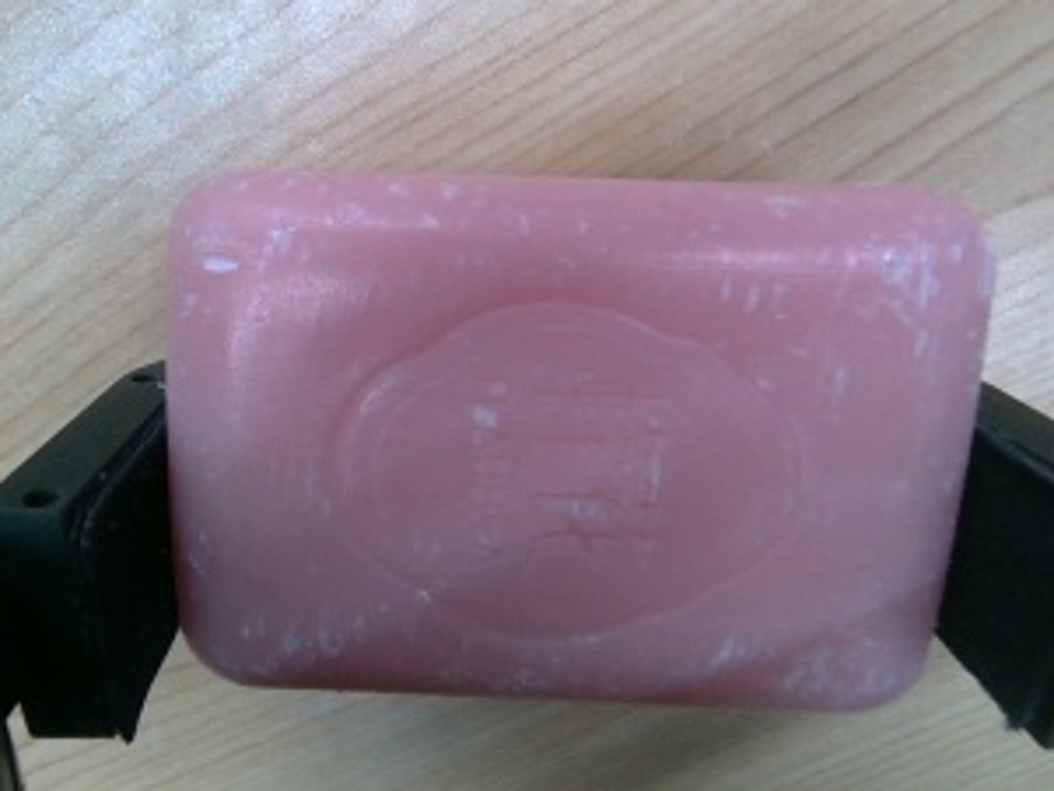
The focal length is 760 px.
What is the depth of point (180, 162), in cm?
9.4
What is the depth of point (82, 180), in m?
0.094
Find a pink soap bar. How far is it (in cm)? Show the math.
Position in the image: (572, 407)
Edges: (174, 430), (969, 450)
Span in the image = sqrt((969 - 174)**2 + (450 - 430)**2) = 795 px
Physical span ~ 7.3 cm
Distance from the camera = focal length * physical span / span in the image = 760 * 7.3 / 795 = 7.0 cm
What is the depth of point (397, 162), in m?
0.094
